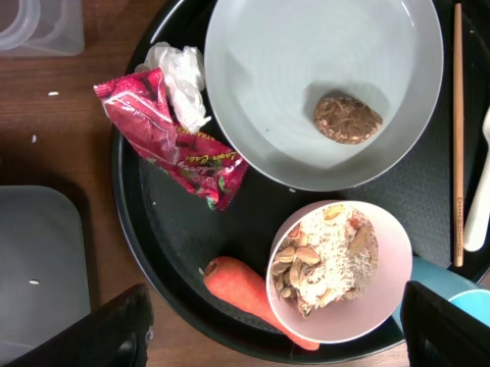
Input: If the carrot were mistakenly moved to exactly where the blue cup is, would it shift to the right or left?
[a] left
[b] right
Output: b
Input: Suppose the carrot got nudged directly away from the blue cup. Would it move to the right or left in the image?
[a] left
[b] right
Output: a
Input: If the picture were flipped upside down, would the blue cup be above the white tissue wad?
[a] no
[b] yes
Output: b
Input: Which sideways error, left or right from the camera's view, does the white tissue wad have when the gripper is the reference?
[a] right
[b] left
Output: b
